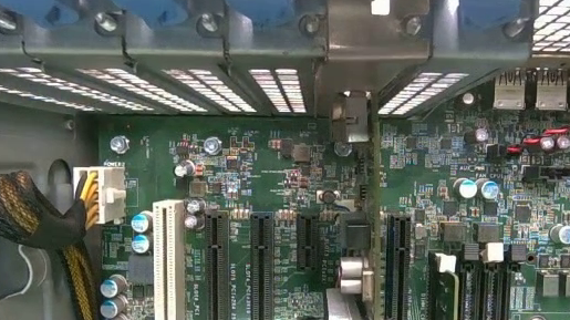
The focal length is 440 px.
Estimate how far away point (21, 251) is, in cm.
15.0
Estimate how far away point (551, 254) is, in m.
0.201
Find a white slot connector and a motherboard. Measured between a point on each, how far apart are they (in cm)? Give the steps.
White slot connector: pixel (169, 266), depth ≈ 18.9 cm
Motherboard: pixel (527, 247), depth ≈ 19.9 cm
Gap in the image plane ≈ 16.1 cm
Depth gap = 19.9 - 18.9 = 1.0 cm
Total distance = √(gap in the image plane² + depth gap²) = √(16.1² + 1.0²) = 16.1 cm
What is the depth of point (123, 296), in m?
0.198
